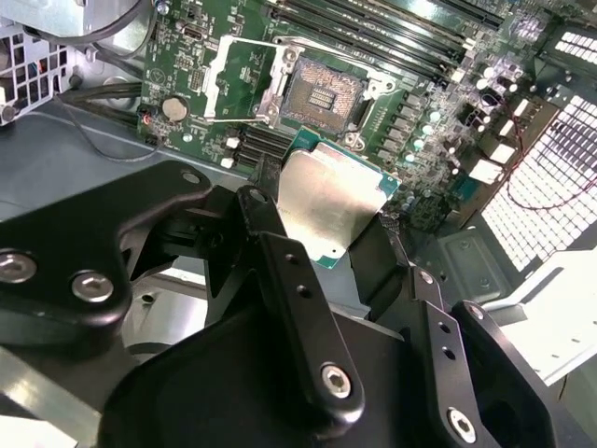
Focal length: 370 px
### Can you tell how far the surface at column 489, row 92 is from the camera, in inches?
~11.6 inches

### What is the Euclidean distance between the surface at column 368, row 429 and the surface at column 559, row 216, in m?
~0.244 metres

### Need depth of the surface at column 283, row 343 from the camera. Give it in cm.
~6.9 centimetres

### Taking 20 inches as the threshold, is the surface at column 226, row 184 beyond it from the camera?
no

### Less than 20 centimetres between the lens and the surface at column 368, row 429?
yes

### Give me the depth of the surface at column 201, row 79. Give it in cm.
~29.9 centimetres

